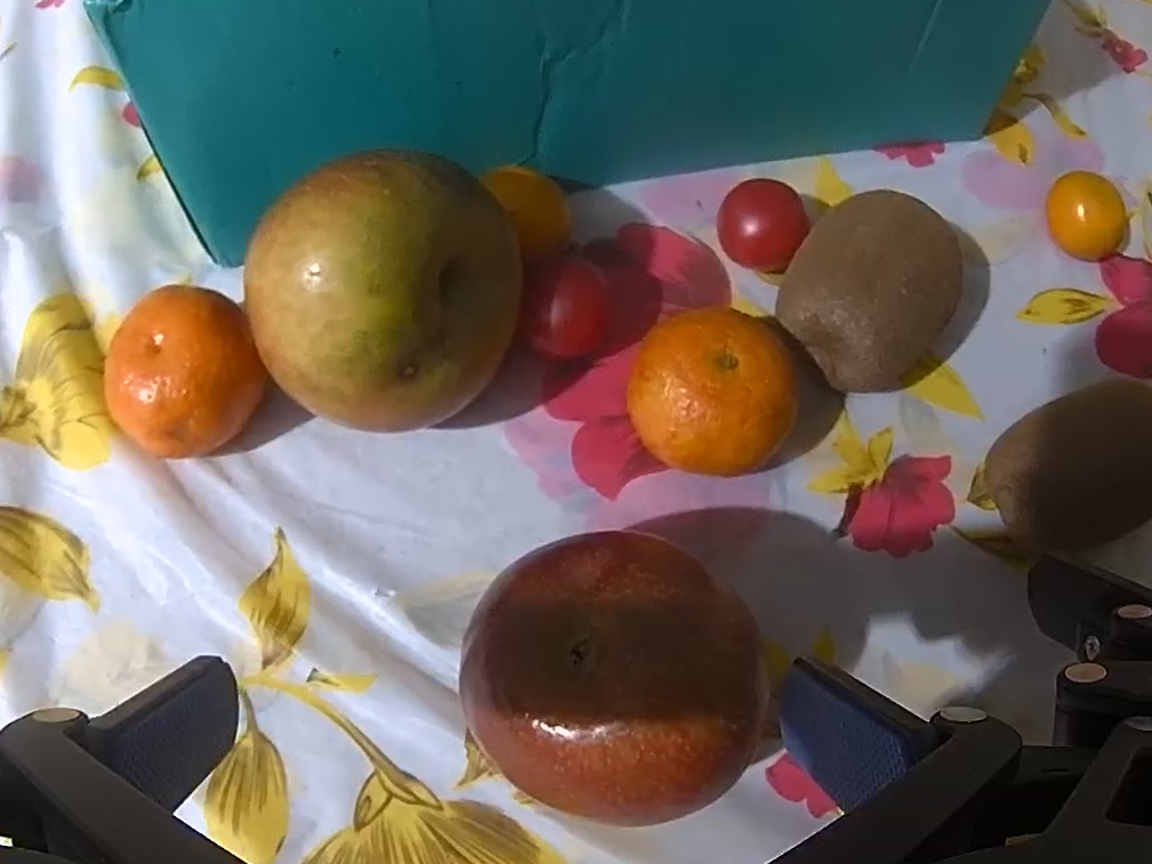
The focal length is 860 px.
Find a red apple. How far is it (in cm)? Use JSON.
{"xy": [614, 693], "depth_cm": 16.0}
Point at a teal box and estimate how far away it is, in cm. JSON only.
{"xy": [618, 37], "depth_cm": 20.5}
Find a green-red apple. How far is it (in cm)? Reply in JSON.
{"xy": [384, 290], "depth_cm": 18.4}
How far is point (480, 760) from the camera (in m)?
0.202
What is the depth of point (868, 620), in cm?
21.3
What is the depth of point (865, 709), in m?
0.113
